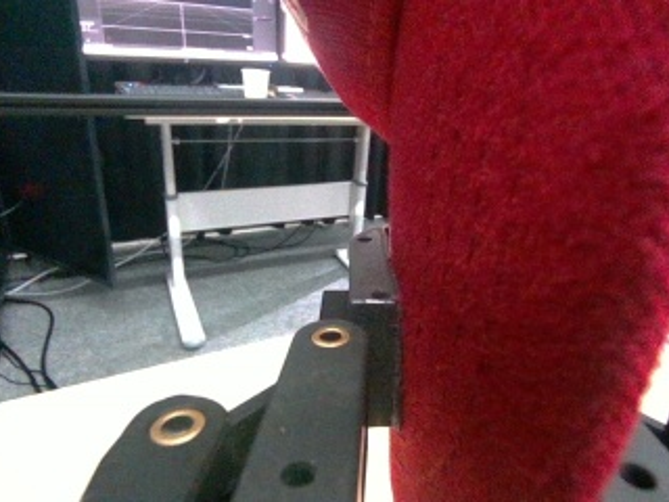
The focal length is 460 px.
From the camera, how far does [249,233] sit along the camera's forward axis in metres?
2.354

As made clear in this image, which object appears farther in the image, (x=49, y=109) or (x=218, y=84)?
(x=218, y=84)

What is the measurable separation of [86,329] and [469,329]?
1742mm

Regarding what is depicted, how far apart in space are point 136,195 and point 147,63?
657mm

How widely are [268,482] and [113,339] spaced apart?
1660 mm

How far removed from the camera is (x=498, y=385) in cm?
5.9

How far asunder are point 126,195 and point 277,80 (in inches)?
32.66

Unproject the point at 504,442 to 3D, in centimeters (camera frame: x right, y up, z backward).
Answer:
(2.3, -2.6, -6.0)

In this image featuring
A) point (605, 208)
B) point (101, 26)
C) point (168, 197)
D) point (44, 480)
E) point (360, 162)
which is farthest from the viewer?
point (360, 162)

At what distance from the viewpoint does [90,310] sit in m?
1.666

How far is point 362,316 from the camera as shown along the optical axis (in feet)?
0.284

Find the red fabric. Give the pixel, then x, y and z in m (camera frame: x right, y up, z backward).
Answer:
[546, 252], at (0.024, 0.000, -0.050)

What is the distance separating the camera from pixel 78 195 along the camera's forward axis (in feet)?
5.018

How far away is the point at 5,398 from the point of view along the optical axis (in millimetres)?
1265

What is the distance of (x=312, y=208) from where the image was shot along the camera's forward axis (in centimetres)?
186.9

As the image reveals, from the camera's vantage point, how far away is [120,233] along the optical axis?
201.3cm

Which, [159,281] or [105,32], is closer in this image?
[105,32]

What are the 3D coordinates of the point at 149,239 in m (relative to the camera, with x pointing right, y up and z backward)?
(-0.820, 0.052, -2.069)
